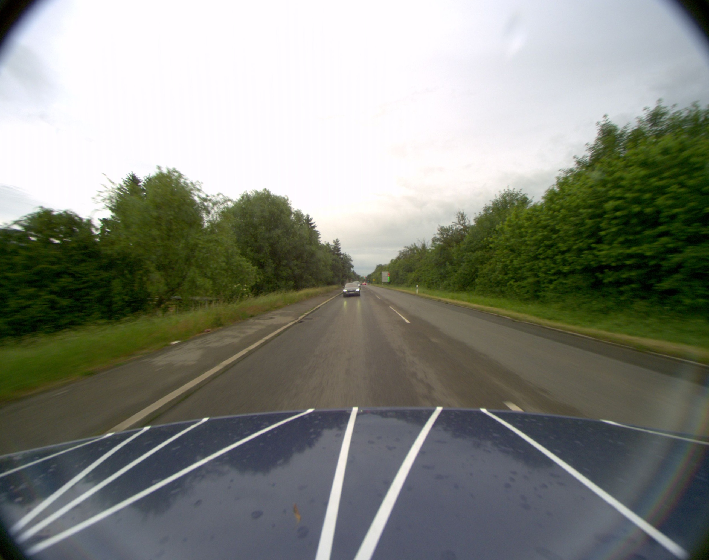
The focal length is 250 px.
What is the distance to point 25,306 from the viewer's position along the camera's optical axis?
7960mm

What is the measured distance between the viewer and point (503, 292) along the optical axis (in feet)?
58.4

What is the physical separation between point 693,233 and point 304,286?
1016 inches

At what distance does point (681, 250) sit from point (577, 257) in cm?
341

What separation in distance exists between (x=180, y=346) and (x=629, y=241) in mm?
15193

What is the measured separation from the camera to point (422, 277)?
45598 mm

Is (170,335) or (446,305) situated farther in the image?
(446,305)

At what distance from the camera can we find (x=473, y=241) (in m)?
26.5

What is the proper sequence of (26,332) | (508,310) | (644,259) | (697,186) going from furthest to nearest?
1. (508,310)
2. (644,259)
3. (26,332)
4. (697,186)

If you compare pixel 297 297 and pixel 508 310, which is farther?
pixel 297 297

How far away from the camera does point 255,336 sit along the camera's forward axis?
7508 millimetres

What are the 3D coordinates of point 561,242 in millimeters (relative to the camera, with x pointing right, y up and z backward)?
(10459, 2024, -12675)

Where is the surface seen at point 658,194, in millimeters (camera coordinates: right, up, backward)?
(11048, 3209, -9092)

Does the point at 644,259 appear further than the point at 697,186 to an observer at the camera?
Yes

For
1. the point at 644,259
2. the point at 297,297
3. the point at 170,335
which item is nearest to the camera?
the point at 170,335

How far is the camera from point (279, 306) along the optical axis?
47.2 feet

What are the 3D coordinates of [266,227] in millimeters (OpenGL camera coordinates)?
(-9145, 5708, -25489)

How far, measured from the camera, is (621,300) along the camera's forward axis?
993cm

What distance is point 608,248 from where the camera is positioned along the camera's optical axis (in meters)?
9.87

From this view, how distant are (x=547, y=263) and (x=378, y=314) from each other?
9.70m

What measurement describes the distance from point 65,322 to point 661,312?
20785 millimetres

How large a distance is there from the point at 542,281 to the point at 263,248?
22.9 metres

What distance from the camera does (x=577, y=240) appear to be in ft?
36.5
